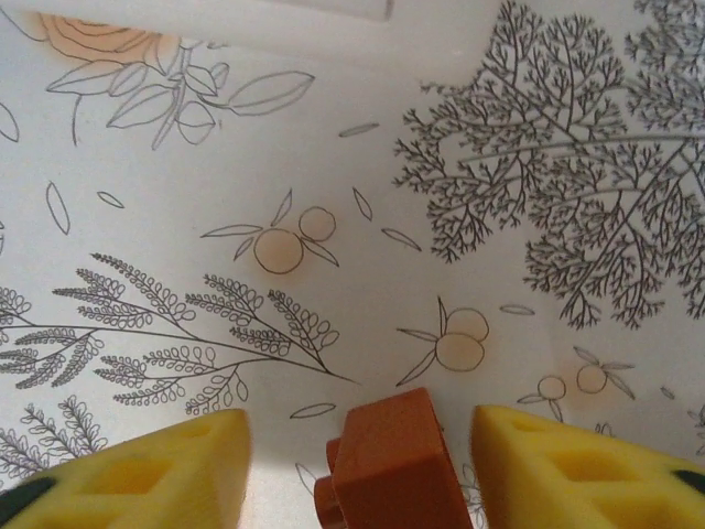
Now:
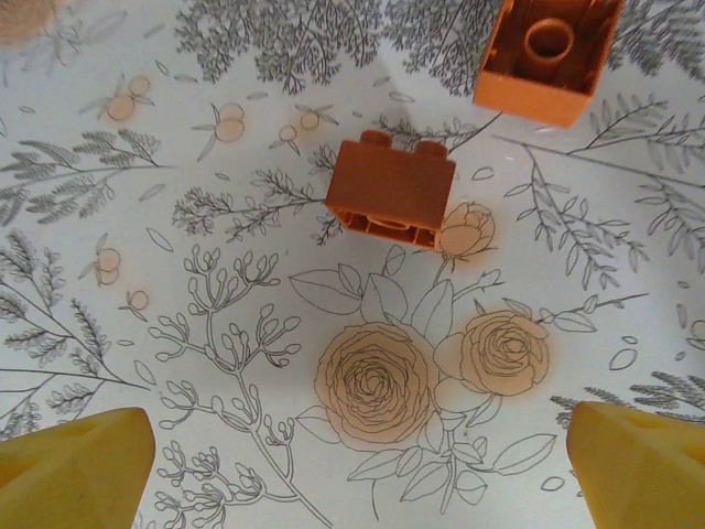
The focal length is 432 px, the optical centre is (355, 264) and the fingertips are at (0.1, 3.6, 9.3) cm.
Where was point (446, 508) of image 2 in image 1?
out of view
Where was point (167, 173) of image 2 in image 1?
[343, 388]
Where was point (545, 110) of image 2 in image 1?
out of view
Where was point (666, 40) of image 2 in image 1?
out of view
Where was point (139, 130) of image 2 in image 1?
[305, 302]
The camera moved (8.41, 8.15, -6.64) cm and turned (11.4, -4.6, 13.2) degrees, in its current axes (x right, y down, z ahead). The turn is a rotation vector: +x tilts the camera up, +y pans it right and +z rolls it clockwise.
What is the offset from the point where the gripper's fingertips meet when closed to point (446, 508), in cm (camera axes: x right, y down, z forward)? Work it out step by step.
Same point in image 1: out of view, so can't triangulate
Depth by eye: about 12.9 cm
Right of the camera = (x - centre x) * depth / focal length = (446 - 355) * 12.9 / 432 = 2.7 cm
Down from the camera = (y - centre y) * depth / focal length = (508 - 264) * 12.9 / 432 = 7.3 cm
Offset = (right, down, depth) - fingertips = (2.7, 7.3, 12.9) - (0.1, 3.6, 9.3) = (2.6, 3.7, 3.6) cm
Would the fingertips close on that exact spot? no
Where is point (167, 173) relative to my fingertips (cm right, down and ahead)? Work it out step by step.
Same point in image 1: (343, 388)
Lens distortion: small
Without the rotation = (343, 388) rotated by (-11.4, 4.6, -13.2) degrees = (420, 483)
Parallax in y = 483 - 173 = 310 px
Pixels from centre = 483 - 264 = 219 px
Depth = (focal length * move down - pixels from centre * move ahead) / parallax = (432 * 8.15 - 219 * (-6.64)) / 310 = (3520.8 - (-1454.16)) / 310 = 4974.96 / 310 = 16.0 cm
Right of the camera = (x - centre x) * depth / focal length = (167 - 355) * 16.0 / 432 = -7.0 cm
Down from the camera = (y - centre y) * depth / focal length = (173 - 264) * 16.0 / 432 = -3.4 cm
Offset = (right, down, depth) - fingertips = (-7.0, -3.4, 16.0) - (0.1, 3.6, 9.3) = (-7.1, -7.0, 6.7) cm
Would the fingertips close on that exact spot? no
